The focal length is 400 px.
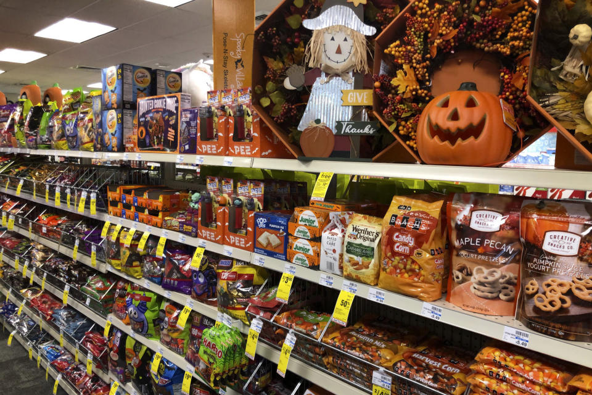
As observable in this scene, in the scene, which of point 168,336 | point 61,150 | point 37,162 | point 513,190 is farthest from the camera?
point 37,162

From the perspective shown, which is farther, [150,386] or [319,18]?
[150,386]

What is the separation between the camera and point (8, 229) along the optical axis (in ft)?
15.6

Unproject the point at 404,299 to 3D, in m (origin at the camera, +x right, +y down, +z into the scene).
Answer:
(0.35, 0.33, 1.28)

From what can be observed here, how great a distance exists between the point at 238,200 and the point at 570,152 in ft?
4.37

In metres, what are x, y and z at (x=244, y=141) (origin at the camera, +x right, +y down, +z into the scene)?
(-0.24, -0.26, 1.87)

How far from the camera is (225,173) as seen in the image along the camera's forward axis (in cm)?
269

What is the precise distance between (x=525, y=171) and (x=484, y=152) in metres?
0.14

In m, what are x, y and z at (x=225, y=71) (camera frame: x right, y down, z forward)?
(-0.39, -0.69, 2.19)

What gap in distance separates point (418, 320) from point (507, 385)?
0.69 meters

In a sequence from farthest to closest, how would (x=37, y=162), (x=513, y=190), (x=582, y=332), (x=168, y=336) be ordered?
(x=37, y=162) → (x=168, y=336) → (x=513, y=190) → (x=582, y=332)

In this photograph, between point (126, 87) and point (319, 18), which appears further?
point (126, 87)

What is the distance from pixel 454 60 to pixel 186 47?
7.37m

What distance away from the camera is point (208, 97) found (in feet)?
6.83

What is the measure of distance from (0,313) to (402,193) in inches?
194

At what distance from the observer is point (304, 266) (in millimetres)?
1595

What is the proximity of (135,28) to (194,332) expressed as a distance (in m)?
6.02

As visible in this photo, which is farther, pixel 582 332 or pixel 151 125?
pixel 151 125

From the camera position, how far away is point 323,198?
1.50m

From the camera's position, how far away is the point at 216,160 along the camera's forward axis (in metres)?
1.95

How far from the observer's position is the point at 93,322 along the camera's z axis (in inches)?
136

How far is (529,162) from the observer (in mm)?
1996

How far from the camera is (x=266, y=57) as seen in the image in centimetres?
172
